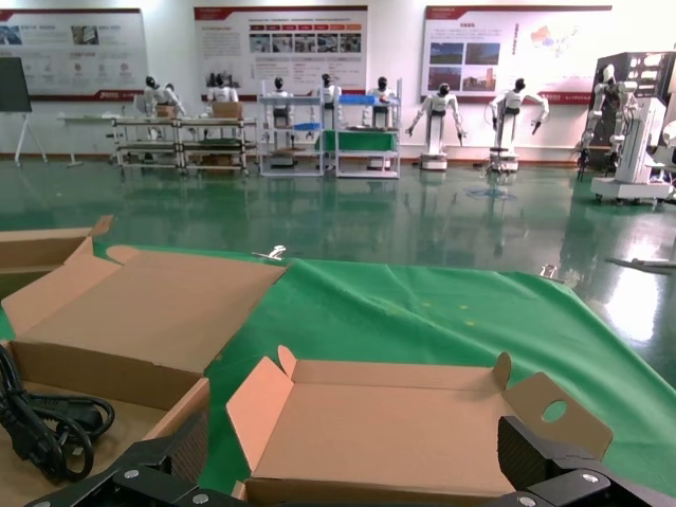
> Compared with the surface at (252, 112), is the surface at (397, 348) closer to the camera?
Yes.
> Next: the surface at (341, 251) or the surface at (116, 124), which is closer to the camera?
The surface at (341, 251).
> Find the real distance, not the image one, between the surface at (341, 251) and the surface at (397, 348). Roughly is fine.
2.3m.
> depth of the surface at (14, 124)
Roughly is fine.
5.7m.
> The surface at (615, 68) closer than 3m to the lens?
No.
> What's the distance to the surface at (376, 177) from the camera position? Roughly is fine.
5.1m.
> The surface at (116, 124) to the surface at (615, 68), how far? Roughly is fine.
6.2m.
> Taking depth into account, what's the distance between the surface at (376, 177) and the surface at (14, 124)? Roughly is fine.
5.0m.
